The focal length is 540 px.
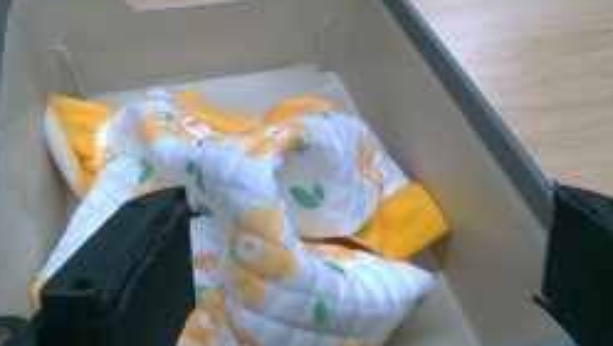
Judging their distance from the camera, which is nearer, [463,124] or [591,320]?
[591,320]

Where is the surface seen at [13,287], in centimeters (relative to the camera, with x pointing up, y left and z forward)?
(-4.1, 10.4, 19.0)

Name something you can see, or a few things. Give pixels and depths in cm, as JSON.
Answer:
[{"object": "crumpled quilted cloth", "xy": [278, 253], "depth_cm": 16.9}, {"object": "grey plastic bin", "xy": [463, 156], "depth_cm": 23.1}]

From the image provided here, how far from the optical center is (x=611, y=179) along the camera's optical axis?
320 mm

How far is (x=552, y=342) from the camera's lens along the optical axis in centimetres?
14.7

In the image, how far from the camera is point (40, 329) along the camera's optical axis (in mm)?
67

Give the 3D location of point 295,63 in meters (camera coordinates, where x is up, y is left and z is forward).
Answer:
(0.074, 0.007, 0.367)

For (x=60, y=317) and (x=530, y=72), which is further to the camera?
(x=530, y=72)

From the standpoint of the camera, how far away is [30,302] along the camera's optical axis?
0.665ft

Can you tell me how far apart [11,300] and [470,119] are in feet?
0.614

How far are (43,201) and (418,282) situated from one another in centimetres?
17.3

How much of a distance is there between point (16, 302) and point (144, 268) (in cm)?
14.1

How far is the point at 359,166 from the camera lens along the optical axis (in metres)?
0.225

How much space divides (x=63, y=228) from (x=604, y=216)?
9.67 inches

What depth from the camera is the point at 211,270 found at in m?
0.207

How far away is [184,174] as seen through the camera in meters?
0.208

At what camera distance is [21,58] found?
0.263 meters
